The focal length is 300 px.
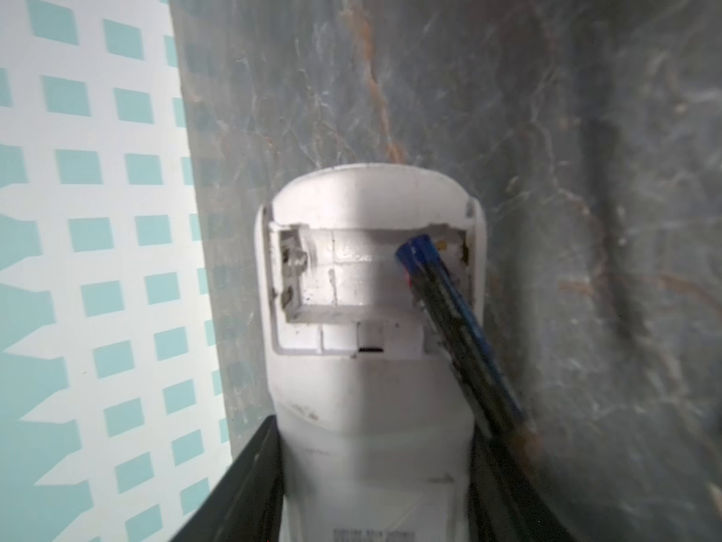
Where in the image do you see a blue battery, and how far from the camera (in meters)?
(448, 310), 0.072 meters

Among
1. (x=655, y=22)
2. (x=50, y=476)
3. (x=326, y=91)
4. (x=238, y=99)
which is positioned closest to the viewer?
(x=655, y=22)

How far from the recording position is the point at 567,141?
66 millimetres

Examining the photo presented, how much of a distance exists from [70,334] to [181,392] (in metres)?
0.119

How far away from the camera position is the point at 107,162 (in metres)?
0.314

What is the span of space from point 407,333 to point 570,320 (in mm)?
40

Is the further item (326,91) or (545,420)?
(326,91)

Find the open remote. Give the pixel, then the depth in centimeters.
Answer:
(368,422), 8.1 centimeters

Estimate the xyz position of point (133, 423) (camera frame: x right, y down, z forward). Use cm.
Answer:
(-24.4, 15.3, 34.4)

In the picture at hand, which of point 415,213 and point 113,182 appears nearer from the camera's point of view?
point 415,213

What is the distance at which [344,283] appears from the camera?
0.265ft

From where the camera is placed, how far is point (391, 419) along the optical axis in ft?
0.262

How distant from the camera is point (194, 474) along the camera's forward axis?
383mm

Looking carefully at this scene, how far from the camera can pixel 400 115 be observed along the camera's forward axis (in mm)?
102

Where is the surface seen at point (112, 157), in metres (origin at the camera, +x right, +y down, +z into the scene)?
(-0.250, -0.108, 0.317)

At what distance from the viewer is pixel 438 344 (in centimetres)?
7.6

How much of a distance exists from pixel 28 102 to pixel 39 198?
0.256 feet

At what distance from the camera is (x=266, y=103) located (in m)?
0.176

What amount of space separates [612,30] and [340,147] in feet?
0.308
